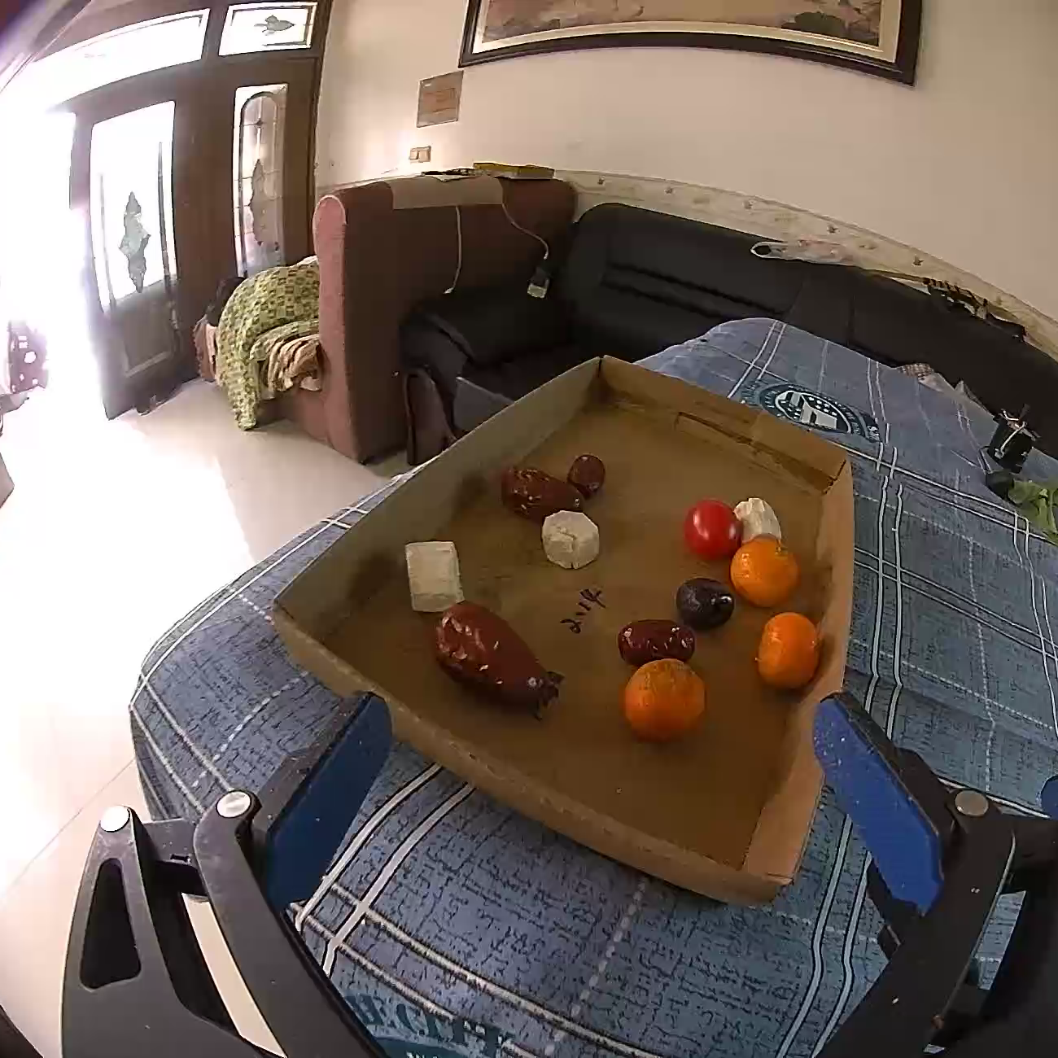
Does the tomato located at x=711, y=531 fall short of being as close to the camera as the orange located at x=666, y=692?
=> yes
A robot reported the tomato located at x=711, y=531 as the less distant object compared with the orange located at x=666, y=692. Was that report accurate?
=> no
